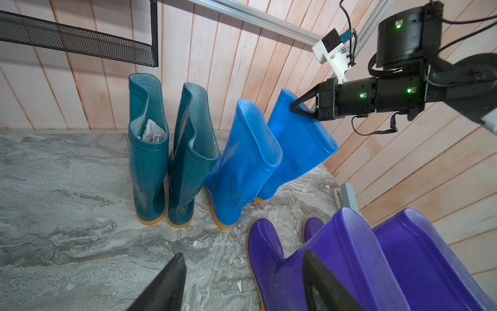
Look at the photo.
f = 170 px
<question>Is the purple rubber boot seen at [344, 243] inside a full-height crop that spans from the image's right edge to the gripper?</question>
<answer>Yes</answer>
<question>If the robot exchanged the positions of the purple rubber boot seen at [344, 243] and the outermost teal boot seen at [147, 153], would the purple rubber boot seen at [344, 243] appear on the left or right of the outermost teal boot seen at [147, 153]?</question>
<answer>Left</answer>
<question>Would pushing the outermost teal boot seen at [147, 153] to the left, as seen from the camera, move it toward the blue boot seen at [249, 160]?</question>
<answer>No</answer>
